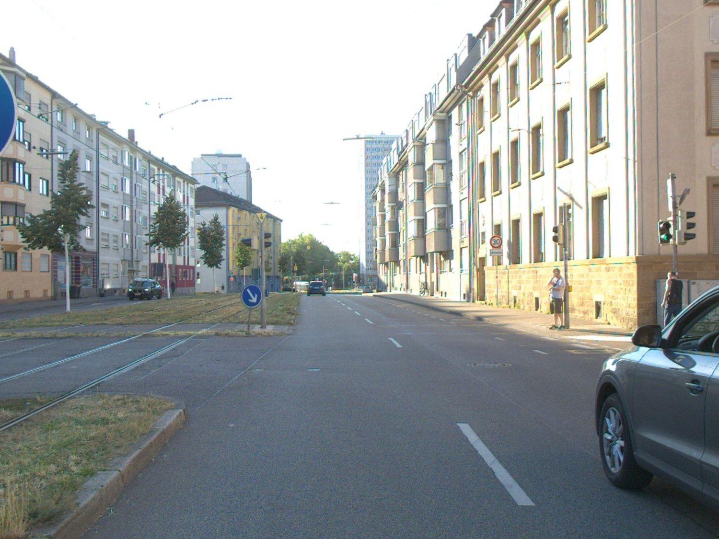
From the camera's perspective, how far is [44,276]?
5790 centimetres

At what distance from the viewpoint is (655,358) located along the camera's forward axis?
528 centimetres

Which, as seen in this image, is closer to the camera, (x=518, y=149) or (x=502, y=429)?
(x=502, y=429)

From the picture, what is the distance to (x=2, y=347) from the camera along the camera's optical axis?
55.3 ft

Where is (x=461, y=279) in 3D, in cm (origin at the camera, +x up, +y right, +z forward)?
(-56, 607, 4636)

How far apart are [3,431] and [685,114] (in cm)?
2048

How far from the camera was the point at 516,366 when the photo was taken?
13.4 metres

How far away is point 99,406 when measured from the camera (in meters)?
8.35

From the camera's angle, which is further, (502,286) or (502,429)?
(502,286)

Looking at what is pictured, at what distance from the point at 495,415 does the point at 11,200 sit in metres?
49.1

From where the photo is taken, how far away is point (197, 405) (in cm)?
893

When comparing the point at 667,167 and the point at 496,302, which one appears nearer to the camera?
the point at 667,167

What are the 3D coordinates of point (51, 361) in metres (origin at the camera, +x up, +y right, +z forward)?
(-1.57, -5.55, 13.76)

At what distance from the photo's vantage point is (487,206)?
39761mm

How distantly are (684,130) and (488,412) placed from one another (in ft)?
53.6

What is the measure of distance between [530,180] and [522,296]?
475 centimetres

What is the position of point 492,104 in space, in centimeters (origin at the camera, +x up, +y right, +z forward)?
(783, 661, 3875)

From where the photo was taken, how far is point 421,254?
6030cm

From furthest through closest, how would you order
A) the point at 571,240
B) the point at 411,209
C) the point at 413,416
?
the point at 411,209 > the point at 571,240 > the point at 413,416

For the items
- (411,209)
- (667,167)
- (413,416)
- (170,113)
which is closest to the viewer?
(413,416)

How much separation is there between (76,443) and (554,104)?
1023 inches

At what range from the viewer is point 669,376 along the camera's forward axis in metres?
5.04

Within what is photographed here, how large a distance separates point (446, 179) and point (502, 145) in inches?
560
